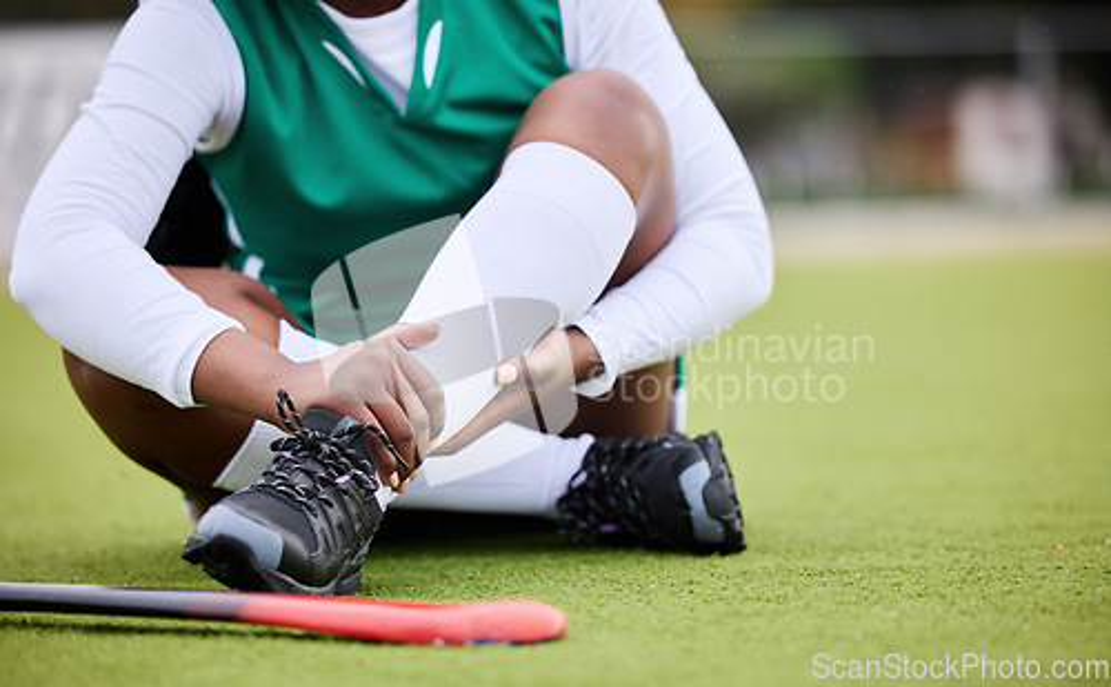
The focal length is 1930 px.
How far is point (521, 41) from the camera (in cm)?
186.8
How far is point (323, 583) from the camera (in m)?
1.516
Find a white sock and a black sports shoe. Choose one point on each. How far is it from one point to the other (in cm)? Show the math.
White sock: pixel (521, 259), depth ≈ 162.8 cm
Black sports shoe: pixel (298, 512), depth ≈ 149.9 cm
Gap across the image ≈ 26.4 cm
Depth gap = 162.8 - 149.9 = 12.9 cm
Distance = sqrt(gap across the image^2 + depth gap^2) = sqrt(26.4^2 + 12.9^2) = 29.4 cm
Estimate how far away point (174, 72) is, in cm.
168.6
